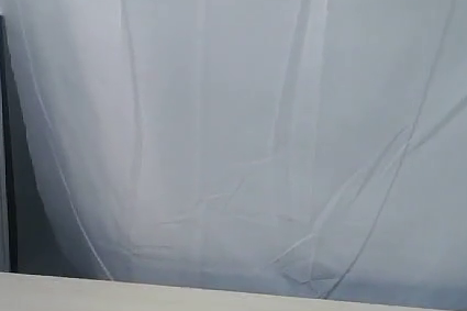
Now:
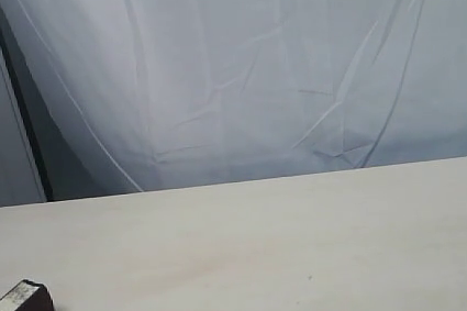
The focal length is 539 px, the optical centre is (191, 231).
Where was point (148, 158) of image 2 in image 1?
[125, 249]
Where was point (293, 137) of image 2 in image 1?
[266, 257]
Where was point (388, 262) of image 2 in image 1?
out of view
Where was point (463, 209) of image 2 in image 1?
out of view
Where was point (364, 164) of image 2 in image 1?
[327, 295]
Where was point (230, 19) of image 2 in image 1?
[227, 140]
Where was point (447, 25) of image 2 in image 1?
[419, 187]
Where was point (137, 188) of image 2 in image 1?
[108, 276]
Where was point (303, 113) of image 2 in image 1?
[279, 237]
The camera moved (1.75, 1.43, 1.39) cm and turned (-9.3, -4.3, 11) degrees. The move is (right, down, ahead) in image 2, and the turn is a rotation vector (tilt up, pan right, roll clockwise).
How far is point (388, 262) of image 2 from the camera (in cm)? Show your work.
Match in image 1: out of view, so can't triangulate
Depth ≈ 47.8 cm
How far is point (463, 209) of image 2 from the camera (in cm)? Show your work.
Match in image 1: out of view, so can't triangulate
Depth ≈ 54.2 cm
